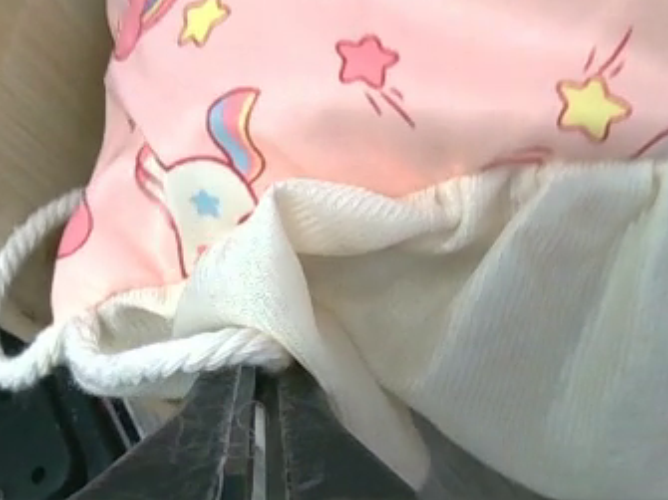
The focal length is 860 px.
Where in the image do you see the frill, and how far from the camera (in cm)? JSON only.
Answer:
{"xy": [625, 289], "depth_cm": 13.2}

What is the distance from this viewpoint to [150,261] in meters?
0.15

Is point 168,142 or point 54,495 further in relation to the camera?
point 54,495

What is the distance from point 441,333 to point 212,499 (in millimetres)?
67

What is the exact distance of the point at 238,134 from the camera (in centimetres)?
13.8

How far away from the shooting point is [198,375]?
0.13 meters

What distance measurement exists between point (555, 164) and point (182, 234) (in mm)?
60

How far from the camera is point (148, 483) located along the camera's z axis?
85 mm

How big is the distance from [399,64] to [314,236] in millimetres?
29

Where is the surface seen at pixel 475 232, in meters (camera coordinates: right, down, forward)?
(0.021, -0.003, 0.130)

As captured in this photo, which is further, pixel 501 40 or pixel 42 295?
pixel 42 295

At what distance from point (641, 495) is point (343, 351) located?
0.214 ft

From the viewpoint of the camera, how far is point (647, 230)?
12.7cm

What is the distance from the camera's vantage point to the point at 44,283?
0.18 m

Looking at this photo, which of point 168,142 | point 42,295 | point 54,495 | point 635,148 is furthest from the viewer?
point 54,495

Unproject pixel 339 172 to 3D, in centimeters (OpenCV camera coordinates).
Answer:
(0.1, -1.2, 13.4)

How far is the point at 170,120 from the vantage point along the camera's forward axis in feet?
0.48

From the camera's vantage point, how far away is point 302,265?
13.6cm
